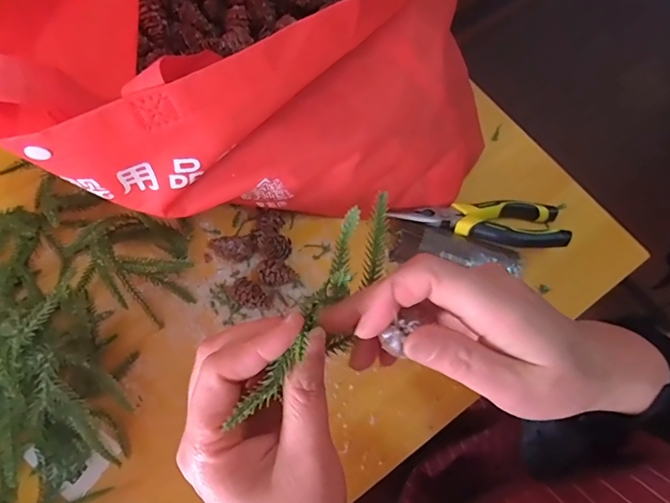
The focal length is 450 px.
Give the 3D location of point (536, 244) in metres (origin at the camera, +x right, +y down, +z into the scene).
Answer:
(0.173, -0.006, 0.383)

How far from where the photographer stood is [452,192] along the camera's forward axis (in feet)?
1.323

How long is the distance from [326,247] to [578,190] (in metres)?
0.249

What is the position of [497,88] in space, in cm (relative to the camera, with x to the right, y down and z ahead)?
(35.6, -35.6, 97.6)

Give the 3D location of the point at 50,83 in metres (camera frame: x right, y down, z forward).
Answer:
(-0.157, -0.092, 0.247)

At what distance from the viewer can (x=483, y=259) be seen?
0.380m

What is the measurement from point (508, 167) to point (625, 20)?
0.312 m

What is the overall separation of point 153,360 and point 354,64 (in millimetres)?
282

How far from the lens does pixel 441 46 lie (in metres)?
0.348

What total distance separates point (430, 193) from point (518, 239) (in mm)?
84

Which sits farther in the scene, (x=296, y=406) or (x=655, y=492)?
(x=655, y=492)

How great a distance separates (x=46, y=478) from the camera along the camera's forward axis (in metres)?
0.331

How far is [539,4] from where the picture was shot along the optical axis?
0.713 meters

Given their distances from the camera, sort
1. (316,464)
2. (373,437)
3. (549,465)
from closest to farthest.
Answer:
(316,464) → (549,465) → (373,437)

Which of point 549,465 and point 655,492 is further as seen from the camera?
point 549,465

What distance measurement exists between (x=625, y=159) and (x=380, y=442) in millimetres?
766

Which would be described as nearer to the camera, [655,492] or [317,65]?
[655,492]

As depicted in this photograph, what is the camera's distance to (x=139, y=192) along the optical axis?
11.31 inches

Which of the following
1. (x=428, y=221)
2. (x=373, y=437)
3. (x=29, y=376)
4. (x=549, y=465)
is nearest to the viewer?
(x=549, y=465)

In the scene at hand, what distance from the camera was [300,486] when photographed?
0.178m

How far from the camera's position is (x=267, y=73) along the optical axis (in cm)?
24.7

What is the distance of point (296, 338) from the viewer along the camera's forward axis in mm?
184

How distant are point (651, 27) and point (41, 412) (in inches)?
28.89
